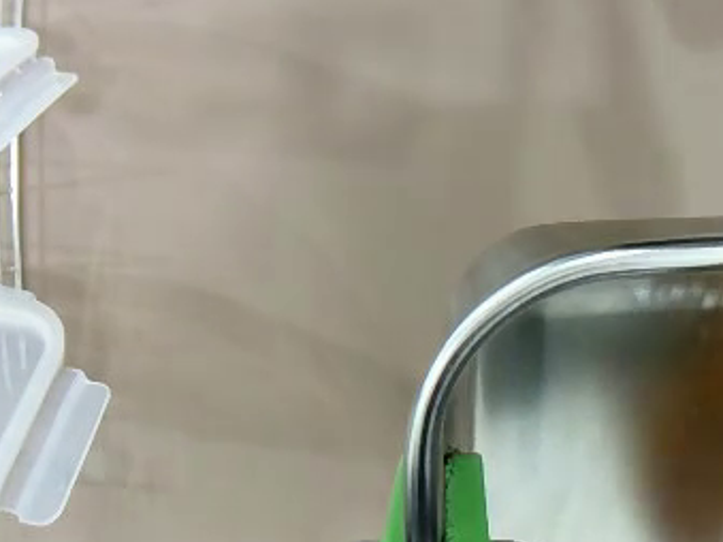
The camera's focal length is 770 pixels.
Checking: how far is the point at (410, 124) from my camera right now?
12.4 inches

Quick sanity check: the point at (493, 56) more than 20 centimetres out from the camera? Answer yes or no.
Yes

